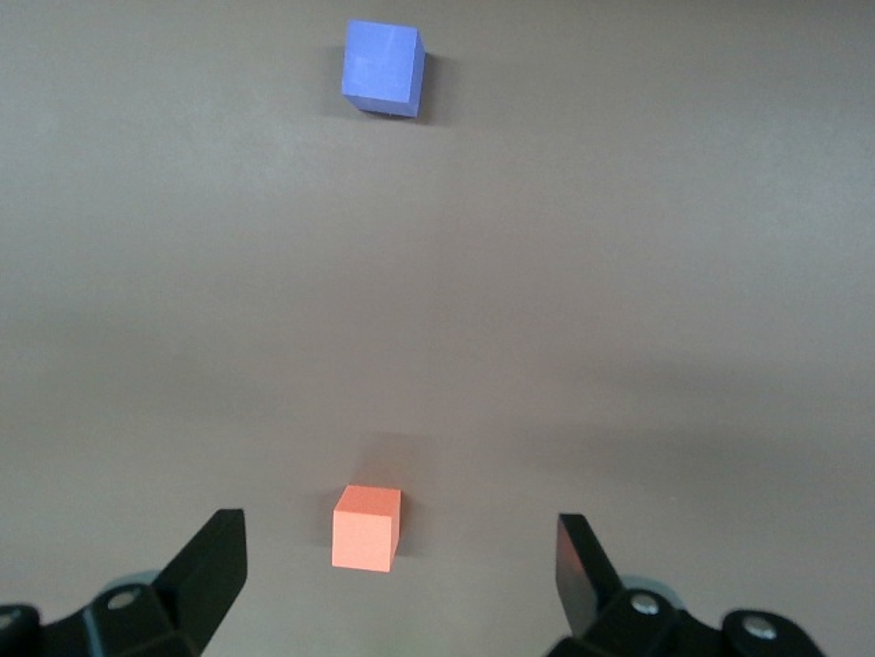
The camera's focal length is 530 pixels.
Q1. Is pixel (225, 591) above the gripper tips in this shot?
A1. No

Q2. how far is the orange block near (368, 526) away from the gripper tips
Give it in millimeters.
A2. 400

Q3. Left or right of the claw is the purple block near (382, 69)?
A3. left

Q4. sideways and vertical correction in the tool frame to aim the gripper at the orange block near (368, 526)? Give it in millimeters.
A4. 59 left, then 180 down

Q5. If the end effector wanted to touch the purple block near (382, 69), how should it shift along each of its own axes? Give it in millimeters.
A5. 36 left, then 247 up, then 313 forward

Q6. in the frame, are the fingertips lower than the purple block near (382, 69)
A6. Yes

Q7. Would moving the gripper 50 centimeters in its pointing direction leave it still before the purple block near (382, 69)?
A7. No

